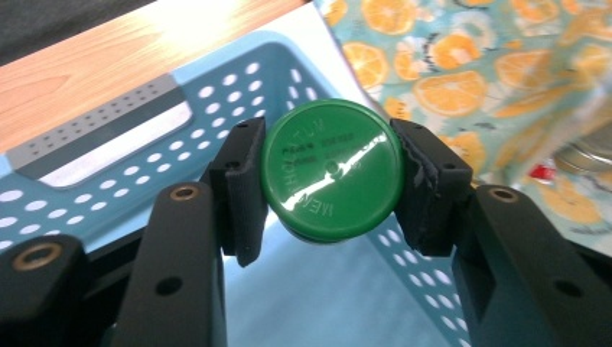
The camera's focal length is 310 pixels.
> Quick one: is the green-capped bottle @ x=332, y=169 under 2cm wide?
no
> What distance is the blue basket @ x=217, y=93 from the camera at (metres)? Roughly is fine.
~0.18m
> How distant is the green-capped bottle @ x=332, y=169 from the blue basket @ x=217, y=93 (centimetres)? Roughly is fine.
~12cm
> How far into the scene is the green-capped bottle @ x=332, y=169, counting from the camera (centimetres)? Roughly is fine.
~9cm
